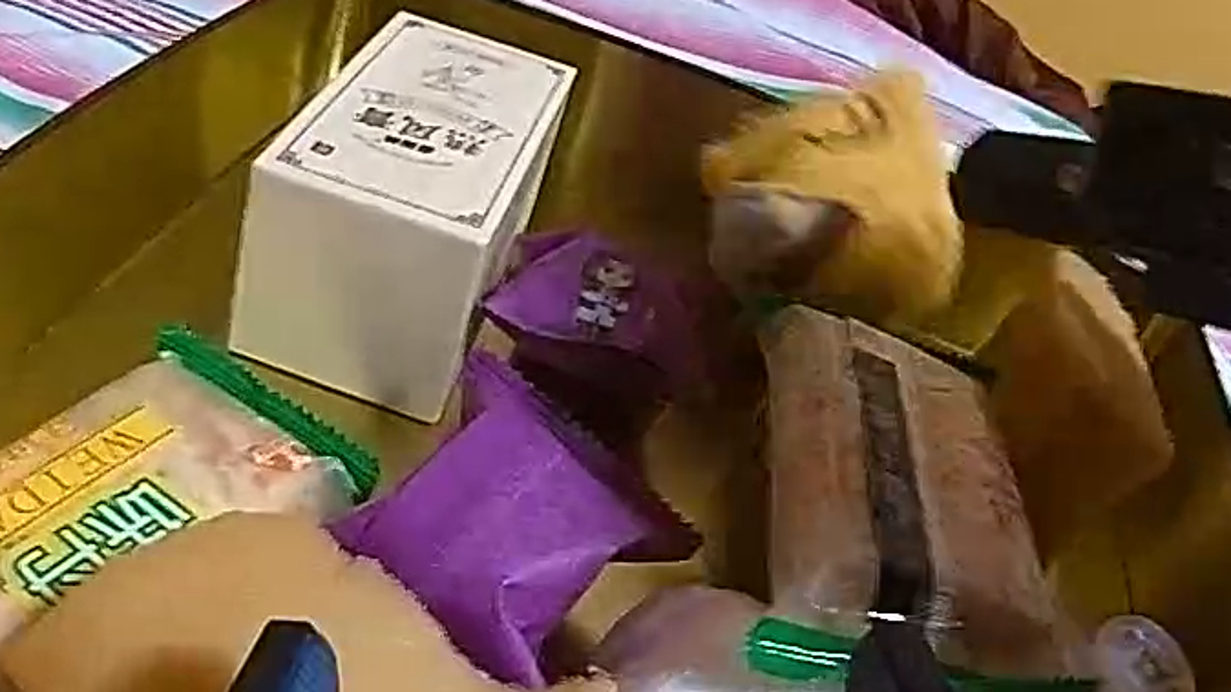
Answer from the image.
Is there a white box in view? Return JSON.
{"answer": true}
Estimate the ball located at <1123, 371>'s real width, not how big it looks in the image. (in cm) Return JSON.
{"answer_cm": null}
